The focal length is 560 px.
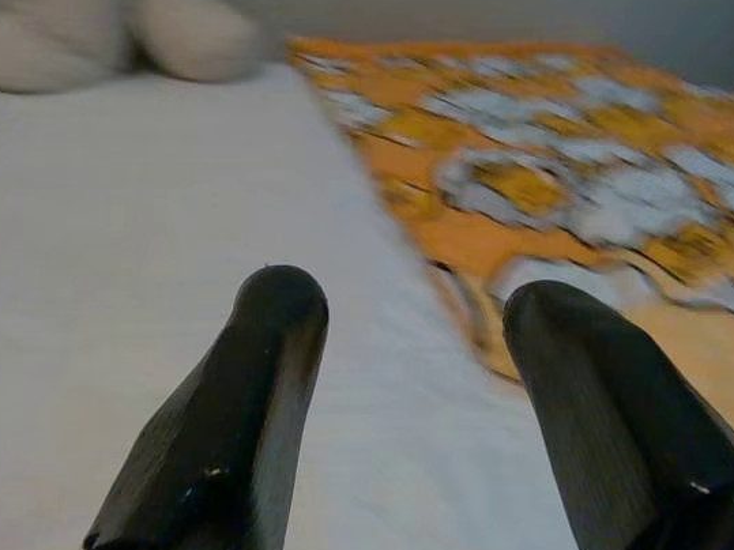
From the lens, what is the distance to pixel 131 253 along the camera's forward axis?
1.605ft

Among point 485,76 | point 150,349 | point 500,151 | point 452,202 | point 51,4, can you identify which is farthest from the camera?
point 485,76

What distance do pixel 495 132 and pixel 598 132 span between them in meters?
0.15

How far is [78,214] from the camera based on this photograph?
54.2 centimetres

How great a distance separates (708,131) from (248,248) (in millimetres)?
701

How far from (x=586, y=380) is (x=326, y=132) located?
71.6cm

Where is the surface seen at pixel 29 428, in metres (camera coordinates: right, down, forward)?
(-0.197, 0.089, 0.330)

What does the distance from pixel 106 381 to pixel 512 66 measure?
95.0cm

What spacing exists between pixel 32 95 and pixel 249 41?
34.4cm

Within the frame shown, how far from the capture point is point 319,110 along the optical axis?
81.8cm

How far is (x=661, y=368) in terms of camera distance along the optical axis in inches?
2.82

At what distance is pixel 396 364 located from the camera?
1.260 ft

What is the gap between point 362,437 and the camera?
1.089 feet

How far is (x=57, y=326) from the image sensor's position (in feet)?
1.33

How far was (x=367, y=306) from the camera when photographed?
0.44 meters

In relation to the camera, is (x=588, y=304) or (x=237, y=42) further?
(x=237, y=42)

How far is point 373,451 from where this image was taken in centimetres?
32.4

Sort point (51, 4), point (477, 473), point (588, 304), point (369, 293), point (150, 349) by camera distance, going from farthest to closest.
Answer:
point (51, 4) → point (369, 293) → point (150, 349) → point (477, 473) → point (588, 304)

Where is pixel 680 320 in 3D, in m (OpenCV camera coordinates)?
(0.212, 0.031, 0.372)

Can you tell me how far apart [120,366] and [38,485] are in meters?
0.09

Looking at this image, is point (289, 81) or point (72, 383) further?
point (289, 81)

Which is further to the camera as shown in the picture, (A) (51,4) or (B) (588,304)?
(A) (51,4)

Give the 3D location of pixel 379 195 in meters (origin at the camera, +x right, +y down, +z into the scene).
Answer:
(0.014, -0.086, 0.597)
